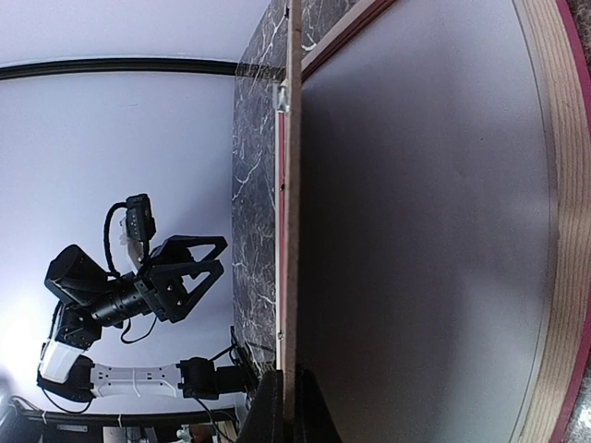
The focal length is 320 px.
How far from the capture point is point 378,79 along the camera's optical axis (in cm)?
20.9

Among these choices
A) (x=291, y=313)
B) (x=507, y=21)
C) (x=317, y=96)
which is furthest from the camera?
(x=317, y=96)

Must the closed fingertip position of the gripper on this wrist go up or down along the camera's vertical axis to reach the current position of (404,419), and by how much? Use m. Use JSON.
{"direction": "down", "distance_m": 0.083}

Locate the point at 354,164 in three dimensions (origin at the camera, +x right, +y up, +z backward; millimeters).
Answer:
(54, 46, -248)

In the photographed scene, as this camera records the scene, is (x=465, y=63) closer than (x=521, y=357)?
No

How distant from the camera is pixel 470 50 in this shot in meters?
0.129

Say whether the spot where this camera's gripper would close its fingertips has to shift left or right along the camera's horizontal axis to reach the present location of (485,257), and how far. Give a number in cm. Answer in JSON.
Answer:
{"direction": "right", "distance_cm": 9.5}

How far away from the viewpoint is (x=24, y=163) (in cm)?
63.8

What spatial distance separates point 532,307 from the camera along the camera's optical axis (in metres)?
0.105

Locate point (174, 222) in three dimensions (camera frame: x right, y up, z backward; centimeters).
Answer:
(-29.3, -0.2, -79.1)

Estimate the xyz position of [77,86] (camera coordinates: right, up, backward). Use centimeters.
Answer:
(-57.7, 37.2, -68.1)

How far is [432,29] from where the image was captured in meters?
0.151

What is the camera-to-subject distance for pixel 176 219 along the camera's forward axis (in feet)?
2.602

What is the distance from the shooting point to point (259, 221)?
531mm

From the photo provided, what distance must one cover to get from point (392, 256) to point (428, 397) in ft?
0.314

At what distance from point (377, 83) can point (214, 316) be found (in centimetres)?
76.8

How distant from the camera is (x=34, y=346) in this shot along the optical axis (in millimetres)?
650

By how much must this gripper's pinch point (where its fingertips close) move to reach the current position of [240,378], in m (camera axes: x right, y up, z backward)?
(-0.103, -0.291, -0.536)

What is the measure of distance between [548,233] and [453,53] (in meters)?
0.106

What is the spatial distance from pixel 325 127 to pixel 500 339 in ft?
0.774

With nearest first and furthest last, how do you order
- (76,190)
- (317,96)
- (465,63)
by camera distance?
(465,63)
(317,96)
(76,190)

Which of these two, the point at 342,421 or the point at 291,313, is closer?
the point at 291,313

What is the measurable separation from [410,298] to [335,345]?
4.65 inches

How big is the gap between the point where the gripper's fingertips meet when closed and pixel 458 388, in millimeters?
111

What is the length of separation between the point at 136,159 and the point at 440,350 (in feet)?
2.632

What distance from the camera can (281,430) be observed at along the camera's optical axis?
6.5 centimetres

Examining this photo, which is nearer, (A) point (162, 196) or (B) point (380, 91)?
(B) point (380, 91)
